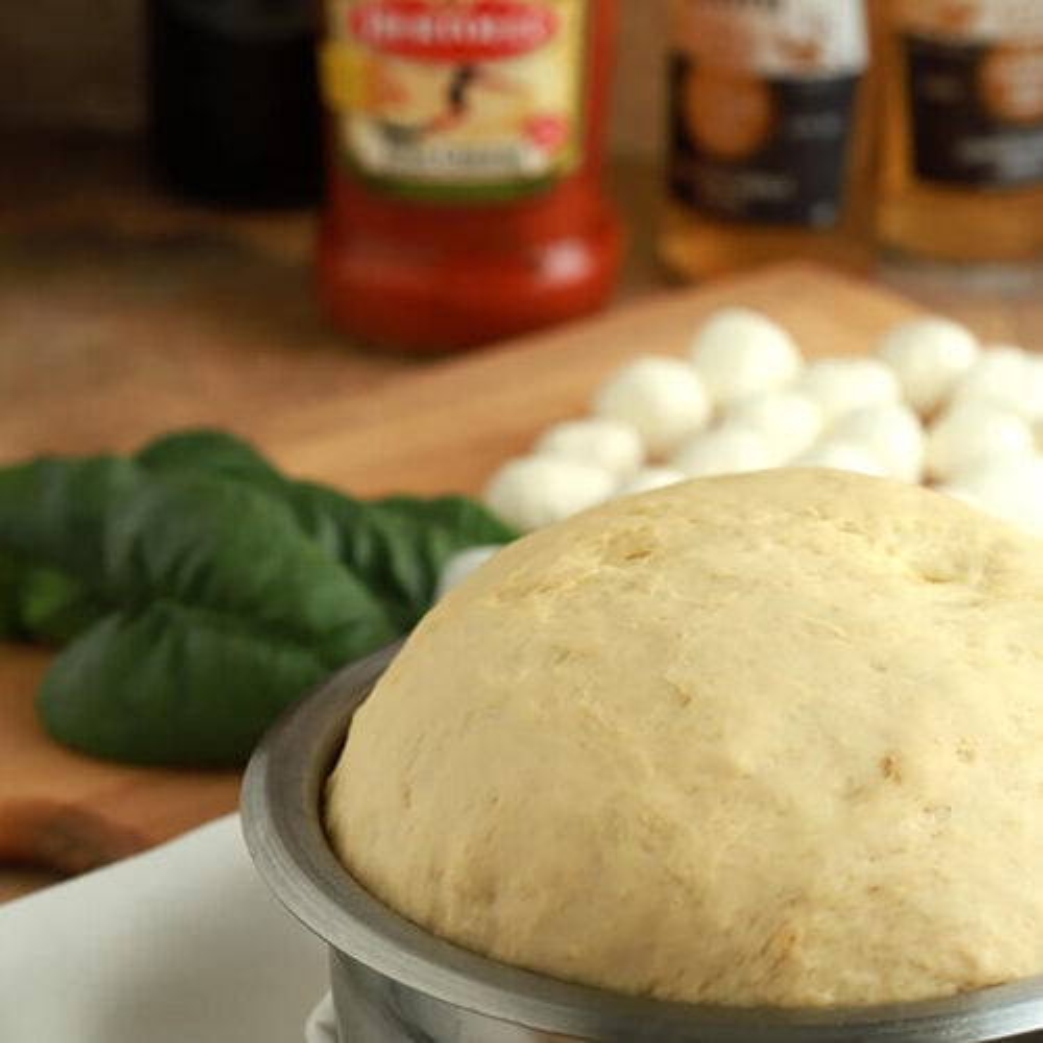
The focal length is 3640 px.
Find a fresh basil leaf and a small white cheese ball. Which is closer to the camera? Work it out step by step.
Fresh basil leaf: pixel (172, 687), depth ≈ 65.2 cm
Small white cheese ball: pixel (545, 491), depth ≈ 73.0 cm
Comparison: 65.2 < 73.0
Closer to the camera: fresh basil leaf
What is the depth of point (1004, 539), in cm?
56.2
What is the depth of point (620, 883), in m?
0.512
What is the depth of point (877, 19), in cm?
90.5
